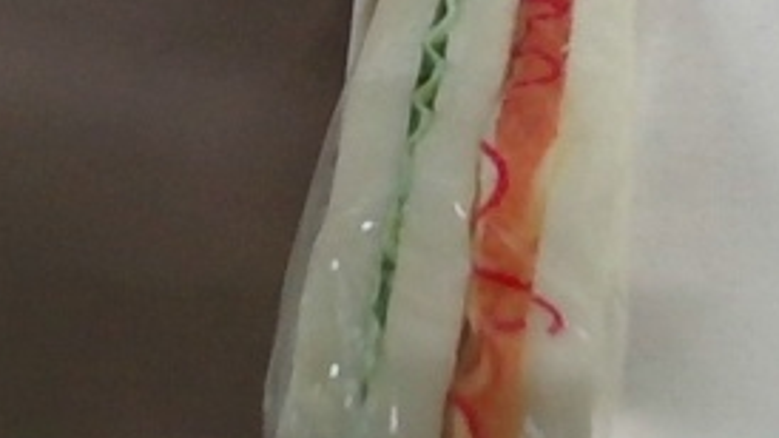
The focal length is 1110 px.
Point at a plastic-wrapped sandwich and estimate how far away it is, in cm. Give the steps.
Location: (447, 359)
Edge pixels: (282, 318), (620, 332)
Apparent span = sqrt((620 - 282)^2 + (332 - 318)^2) = 338 px
True span: about 5.6 cm
Depth = focal length * true span / apparent span = 1110 * 5.6 / 338 = 18.4 cm
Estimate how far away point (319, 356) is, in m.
0.175
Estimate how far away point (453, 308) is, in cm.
17.9
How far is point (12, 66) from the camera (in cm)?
25.5
